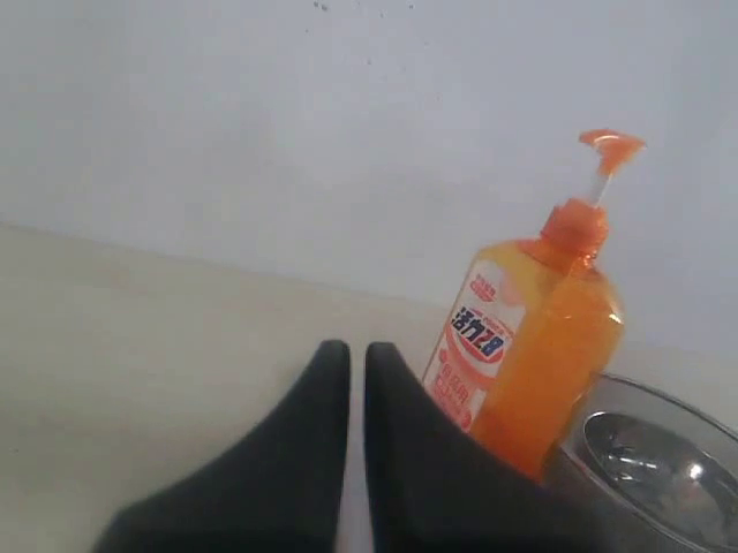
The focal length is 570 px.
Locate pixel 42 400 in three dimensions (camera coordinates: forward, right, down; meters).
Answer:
(0.437, -0.247, 0.114)

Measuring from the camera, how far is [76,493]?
0.366m

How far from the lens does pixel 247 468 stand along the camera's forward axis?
0.068 metres

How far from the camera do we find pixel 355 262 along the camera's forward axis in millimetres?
758

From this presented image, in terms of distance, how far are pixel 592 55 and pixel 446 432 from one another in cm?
68.3

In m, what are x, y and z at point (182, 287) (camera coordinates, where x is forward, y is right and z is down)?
(0.669, -0.215, 0.043)

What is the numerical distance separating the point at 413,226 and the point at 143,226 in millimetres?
343

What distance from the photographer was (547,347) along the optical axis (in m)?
0.349

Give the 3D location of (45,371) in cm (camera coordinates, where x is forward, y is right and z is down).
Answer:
(46.9, -26.2, 9.8)

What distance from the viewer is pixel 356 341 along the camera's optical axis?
0.644 m

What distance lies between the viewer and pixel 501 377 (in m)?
0.369

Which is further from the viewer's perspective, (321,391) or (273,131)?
(273,131)

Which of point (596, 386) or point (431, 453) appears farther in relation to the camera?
point (596, 386)

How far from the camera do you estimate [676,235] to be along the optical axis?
77.1 centimetres

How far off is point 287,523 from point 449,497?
0.060 feet

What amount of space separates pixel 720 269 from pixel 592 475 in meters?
0.531

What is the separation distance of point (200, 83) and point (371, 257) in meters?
0.300

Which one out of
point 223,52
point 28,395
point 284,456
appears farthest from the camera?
point 223,52

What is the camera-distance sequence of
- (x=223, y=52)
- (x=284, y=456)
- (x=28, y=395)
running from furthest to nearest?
(x=223, y=52) → (x=28, y=395) → (x=284, y=456)

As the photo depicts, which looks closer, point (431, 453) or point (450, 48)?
point (431, 453)

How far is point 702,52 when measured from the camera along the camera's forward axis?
671 mm

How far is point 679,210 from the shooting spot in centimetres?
75.5

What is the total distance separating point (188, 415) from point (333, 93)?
0.390 metres
